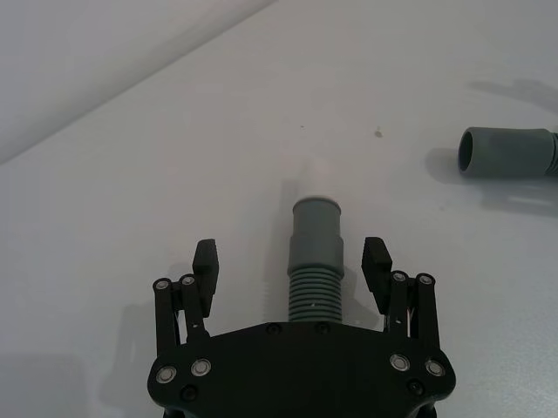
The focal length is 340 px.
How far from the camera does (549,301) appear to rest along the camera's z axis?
0.562ft

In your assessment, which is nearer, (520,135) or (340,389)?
(340,389)

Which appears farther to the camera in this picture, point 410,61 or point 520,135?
point 410,61

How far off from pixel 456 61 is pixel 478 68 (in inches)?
0.71

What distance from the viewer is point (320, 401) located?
0.279 ft

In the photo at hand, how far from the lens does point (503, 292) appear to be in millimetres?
171

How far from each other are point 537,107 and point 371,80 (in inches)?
4.96

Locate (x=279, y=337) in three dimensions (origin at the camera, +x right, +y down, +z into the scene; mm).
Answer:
(0, 38, 103)

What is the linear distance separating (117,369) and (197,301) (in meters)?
0.074

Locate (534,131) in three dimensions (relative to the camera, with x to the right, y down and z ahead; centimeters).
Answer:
(14.7, -4.5, 19.4)

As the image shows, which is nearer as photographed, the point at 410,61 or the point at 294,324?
the point at 294,324

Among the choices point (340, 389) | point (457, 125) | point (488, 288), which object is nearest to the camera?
point (340, 389)

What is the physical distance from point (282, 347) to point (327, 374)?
0.60 inches

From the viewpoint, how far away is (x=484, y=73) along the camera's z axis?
0.275 metres

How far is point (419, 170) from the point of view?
0.213 meters

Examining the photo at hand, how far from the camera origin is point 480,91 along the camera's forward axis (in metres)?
0.261

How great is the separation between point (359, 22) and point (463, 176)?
18.3 centimetres

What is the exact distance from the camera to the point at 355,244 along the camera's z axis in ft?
0.612

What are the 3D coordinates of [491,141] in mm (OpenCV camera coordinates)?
(122, -39, 194)

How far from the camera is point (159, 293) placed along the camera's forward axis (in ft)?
0.453

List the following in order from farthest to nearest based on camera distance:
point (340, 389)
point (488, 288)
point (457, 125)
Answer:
point (457, 125), point (488, 288), point (340, 389)

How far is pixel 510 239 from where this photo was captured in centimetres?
19.0

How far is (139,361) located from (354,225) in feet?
0.434
